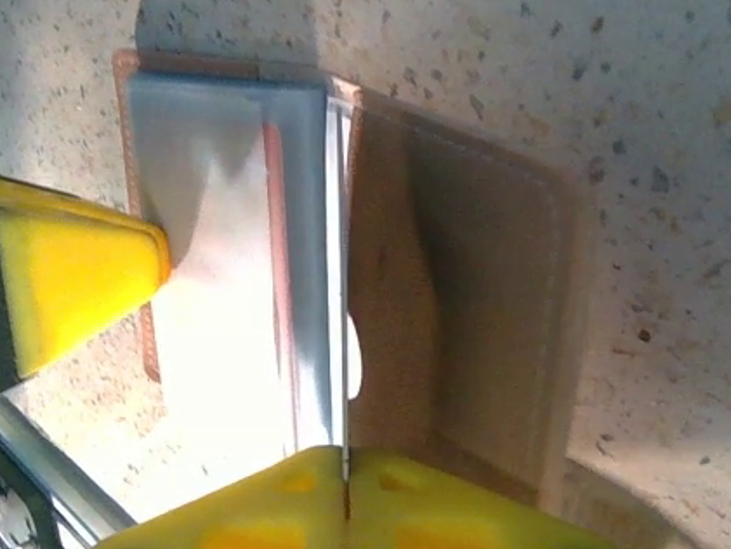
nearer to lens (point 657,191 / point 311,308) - Point 657,191
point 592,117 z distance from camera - 4.1in
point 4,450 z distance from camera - 16.3in
